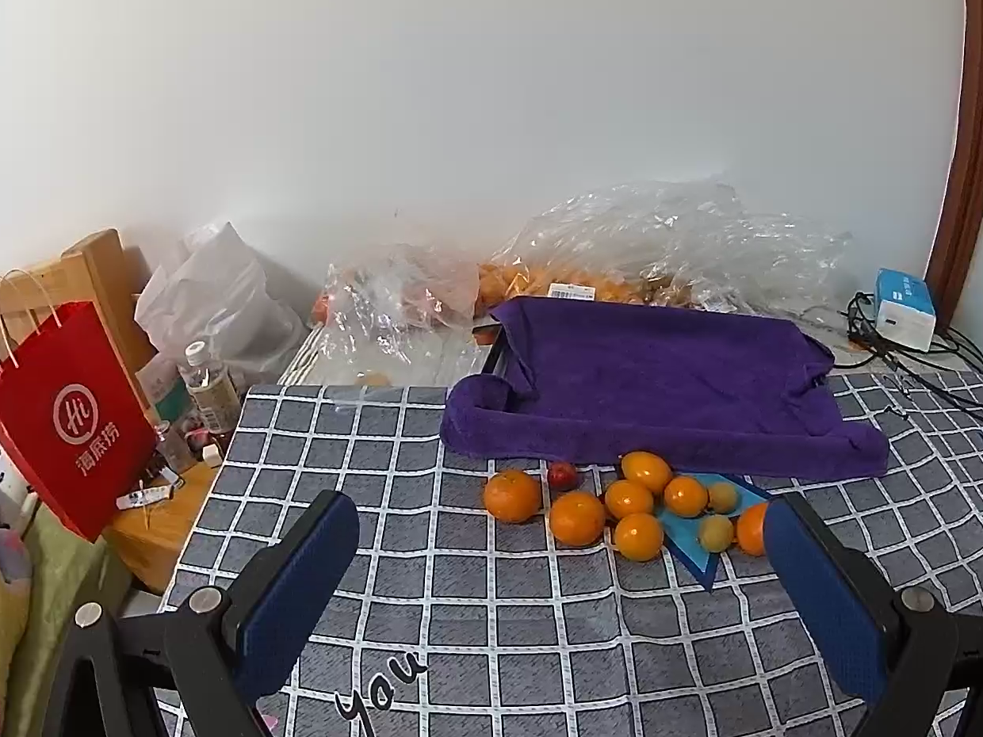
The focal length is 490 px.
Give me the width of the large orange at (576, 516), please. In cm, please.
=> About 3.9 cm across.
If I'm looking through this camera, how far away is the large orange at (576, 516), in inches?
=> Depth: 12.6 in.
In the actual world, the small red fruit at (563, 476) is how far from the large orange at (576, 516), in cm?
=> 4.6 cm
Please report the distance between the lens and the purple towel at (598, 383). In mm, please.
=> Around 475 mm.
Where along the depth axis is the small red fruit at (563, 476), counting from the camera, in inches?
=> It's about 14.3 in away.
